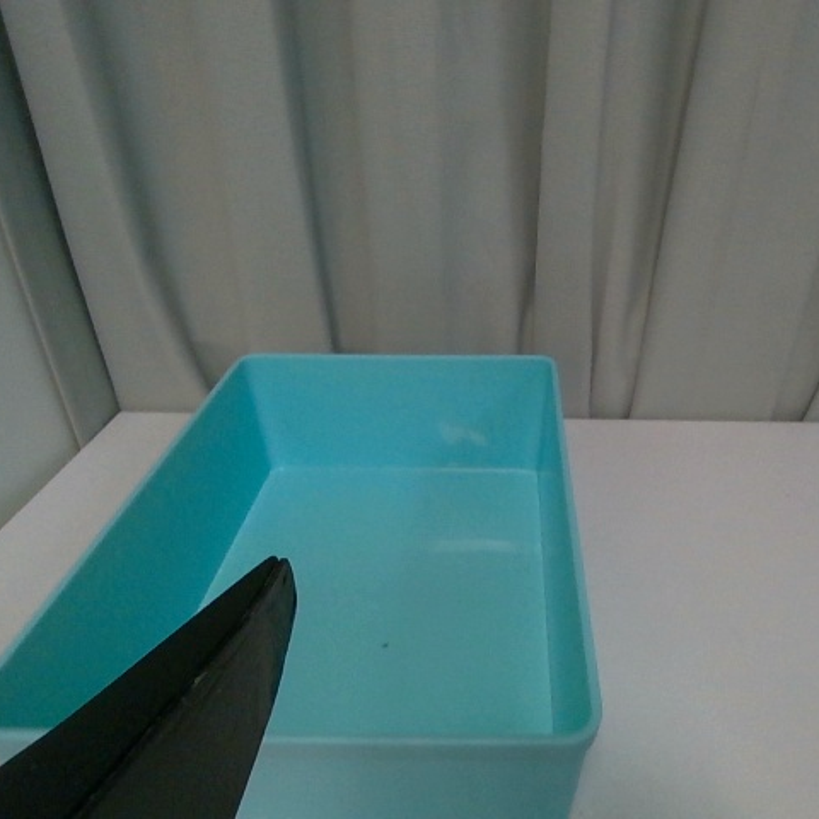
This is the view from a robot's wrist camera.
How much more forward travel do the fingers need to be level with the turquoise bin at x=570, y=563? Measure in centimeters. 17.3 cm.
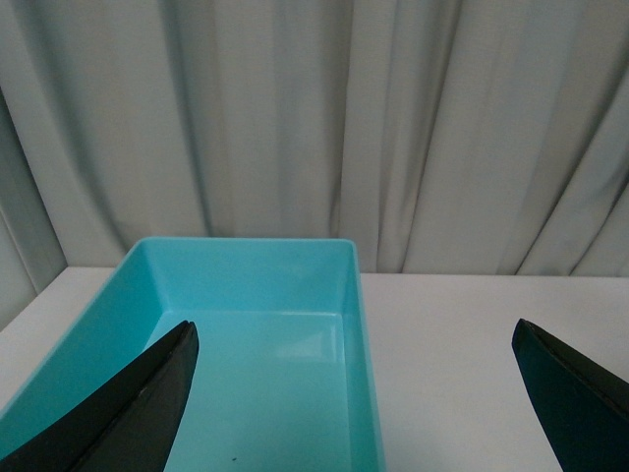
How much more forward travel do the fingers need to be level with the teal bin at x=366, y=374? Measure in centimeters. 11.4 cm.
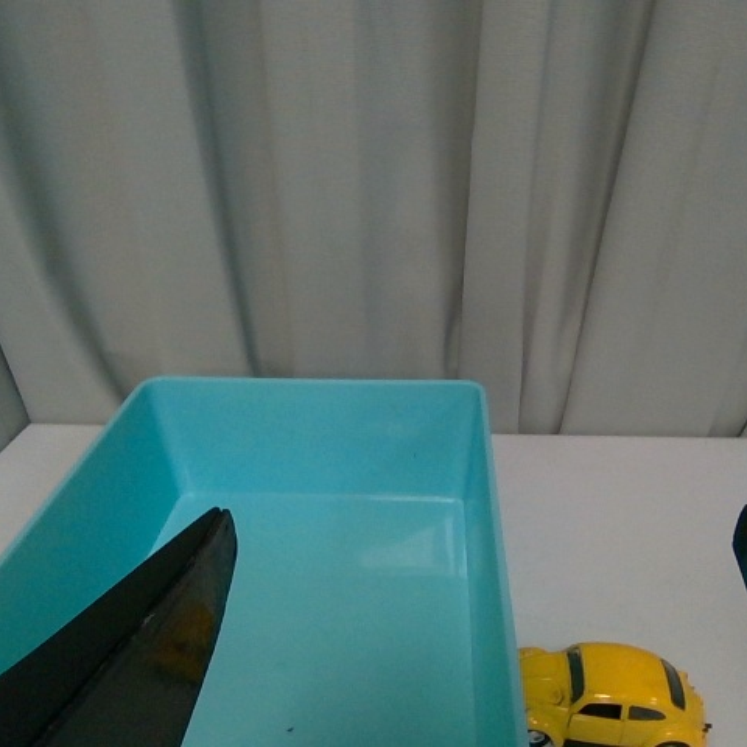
How much more forward travel do the fingers need to be level with the yellow beetle toy at x=615, y=702? Measure in centimeters. 10.4 cm.
